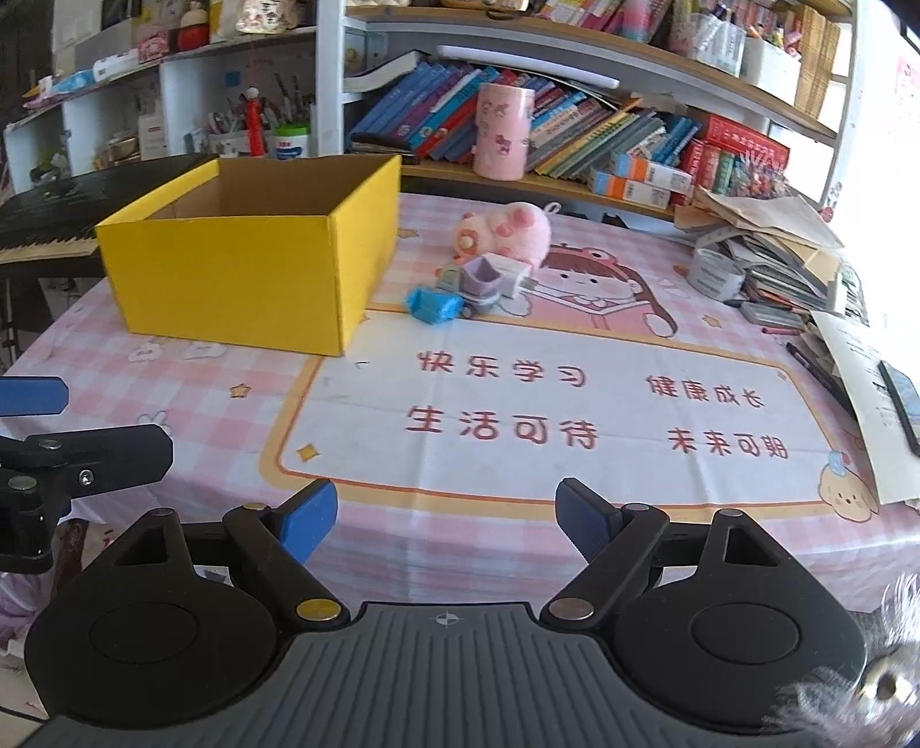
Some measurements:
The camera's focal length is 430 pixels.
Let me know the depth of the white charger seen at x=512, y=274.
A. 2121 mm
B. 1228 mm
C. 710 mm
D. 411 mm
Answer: D
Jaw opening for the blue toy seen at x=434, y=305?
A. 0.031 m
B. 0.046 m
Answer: A
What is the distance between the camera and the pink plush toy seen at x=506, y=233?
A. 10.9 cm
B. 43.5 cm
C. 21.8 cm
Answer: B
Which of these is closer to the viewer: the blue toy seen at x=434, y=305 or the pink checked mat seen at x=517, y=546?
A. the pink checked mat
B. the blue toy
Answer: A
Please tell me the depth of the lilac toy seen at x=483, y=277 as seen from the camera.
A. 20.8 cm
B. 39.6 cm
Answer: B
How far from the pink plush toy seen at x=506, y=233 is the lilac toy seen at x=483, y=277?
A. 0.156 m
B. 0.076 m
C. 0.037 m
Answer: B
